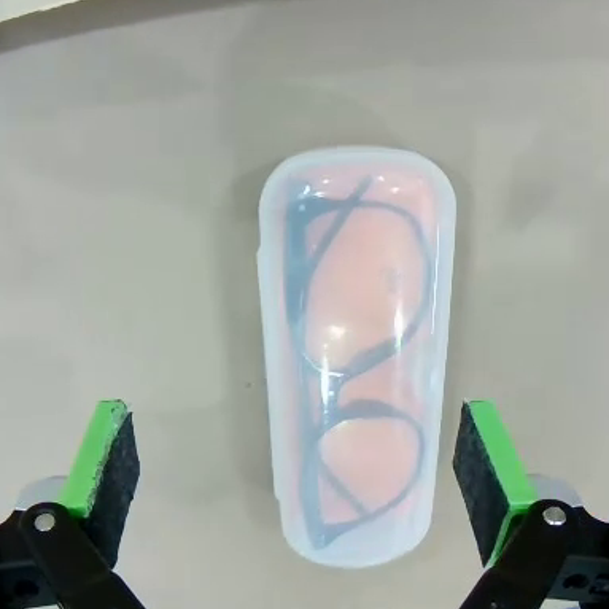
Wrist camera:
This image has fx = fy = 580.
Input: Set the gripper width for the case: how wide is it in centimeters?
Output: 7 centimeters
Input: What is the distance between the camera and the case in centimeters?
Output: 21 centimeters
